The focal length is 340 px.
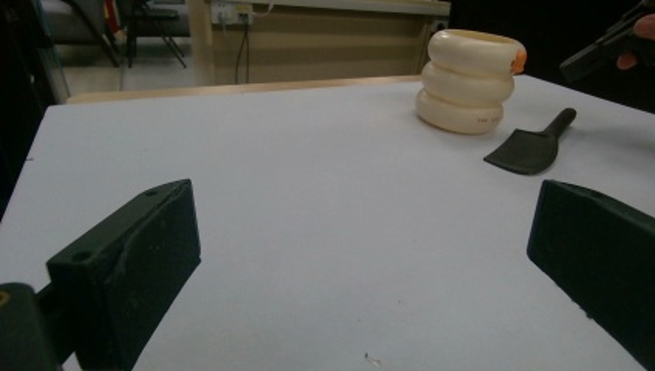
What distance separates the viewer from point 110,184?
24.4cm

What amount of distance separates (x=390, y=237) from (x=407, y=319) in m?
0.063

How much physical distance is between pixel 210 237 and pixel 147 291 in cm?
14.5

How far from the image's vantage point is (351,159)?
1.020ft

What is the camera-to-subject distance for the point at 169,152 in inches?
11.49

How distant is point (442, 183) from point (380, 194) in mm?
63

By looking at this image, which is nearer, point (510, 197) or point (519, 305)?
point (519, 305)

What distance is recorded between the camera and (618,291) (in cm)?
7.3

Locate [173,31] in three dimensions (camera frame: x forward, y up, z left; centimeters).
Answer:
(307.2, 142.1, 141.8)

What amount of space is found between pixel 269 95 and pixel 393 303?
0.341 metres

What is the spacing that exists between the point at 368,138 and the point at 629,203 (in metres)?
0.242

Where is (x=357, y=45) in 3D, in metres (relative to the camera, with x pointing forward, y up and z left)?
(1.756, 0.736, -0.158)

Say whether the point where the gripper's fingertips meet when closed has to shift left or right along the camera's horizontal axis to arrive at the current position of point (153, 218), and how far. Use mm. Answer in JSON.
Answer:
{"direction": "left", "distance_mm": 46}

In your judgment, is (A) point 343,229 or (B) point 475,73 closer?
(A) point 343,229

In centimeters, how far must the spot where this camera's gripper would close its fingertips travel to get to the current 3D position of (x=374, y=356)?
8.2

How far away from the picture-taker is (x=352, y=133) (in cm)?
36.3

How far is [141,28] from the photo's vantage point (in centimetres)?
315.4

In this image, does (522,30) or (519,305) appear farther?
(522,30)

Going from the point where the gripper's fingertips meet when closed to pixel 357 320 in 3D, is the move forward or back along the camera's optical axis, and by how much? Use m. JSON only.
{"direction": "forward", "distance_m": 0.054}

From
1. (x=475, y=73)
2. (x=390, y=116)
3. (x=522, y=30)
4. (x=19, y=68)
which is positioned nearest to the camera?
(x=475, y=73)

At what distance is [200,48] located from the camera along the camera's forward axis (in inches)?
66.41

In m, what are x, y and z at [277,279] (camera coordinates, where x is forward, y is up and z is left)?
(0.185, -0.051, 0.028)

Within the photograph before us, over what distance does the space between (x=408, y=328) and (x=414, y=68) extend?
2033 millimetres

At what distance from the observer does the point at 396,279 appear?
0.194 metres

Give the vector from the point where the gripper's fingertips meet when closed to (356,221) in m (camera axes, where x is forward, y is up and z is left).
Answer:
(0.121, -0.018, -0.010)

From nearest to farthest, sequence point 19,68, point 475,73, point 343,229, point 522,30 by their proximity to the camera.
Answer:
point 343,229 → point 475,73 → point 19,68 → point 522,30

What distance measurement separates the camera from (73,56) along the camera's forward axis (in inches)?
120.73
